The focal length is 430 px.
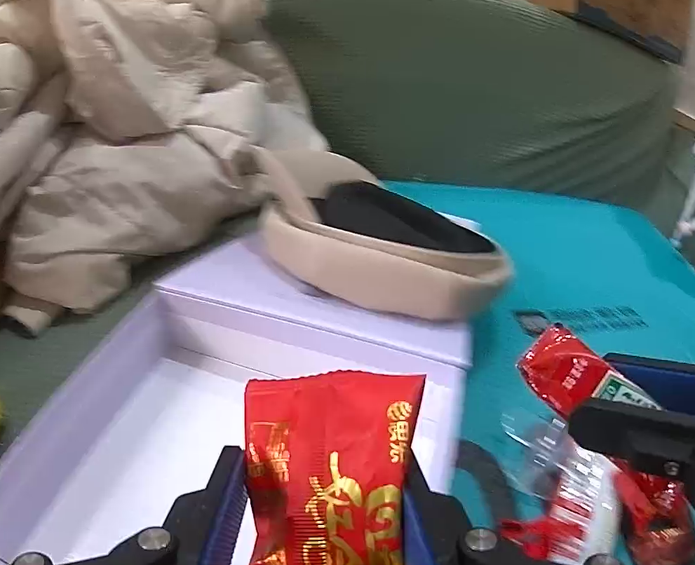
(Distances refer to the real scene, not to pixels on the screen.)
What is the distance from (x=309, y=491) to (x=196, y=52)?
0.521 metres

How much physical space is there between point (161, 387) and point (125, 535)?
118 mm

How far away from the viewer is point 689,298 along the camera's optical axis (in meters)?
0.469

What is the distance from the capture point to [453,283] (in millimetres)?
278

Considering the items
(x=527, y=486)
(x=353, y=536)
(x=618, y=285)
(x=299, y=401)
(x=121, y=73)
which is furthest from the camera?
(x=618, y=285)

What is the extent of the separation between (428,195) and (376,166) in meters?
0.098

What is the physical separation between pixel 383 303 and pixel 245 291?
99 millimetres

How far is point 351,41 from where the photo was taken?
0.541 metres

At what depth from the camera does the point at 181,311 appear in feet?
0.989

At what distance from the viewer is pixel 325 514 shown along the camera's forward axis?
0.297 feet

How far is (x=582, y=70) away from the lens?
57.8 cm

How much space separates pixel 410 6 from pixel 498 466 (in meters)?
0.576

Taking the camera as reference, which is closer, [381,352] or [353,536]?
[353,536]

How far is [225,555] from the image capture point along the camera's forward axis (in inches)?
3.05

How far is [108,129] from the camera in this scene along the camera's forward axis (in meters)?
0.362

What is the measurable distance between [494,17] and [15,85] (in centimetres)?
61.1

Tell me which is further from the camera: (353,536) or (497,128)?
(497,128)

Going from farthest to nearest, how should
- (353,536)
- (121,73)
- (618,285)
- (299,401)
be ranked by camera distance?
(618,285) → (121,73) → (299,401) → (353,536)

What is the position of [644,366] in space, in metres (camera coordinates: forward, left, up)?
(0.120, -0.102, -0.025)

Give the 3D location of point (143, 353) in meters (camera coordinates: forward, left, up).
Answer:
(0.288, 0.149, -0.049)

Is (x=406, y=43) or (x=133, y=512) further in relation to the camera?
(x=406, y=43)

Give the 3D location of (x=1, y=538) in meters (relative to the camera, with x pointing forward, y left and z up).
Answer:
(0.152, 0.196, -0.138)

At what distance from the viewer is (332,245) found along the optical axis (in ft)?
0.960
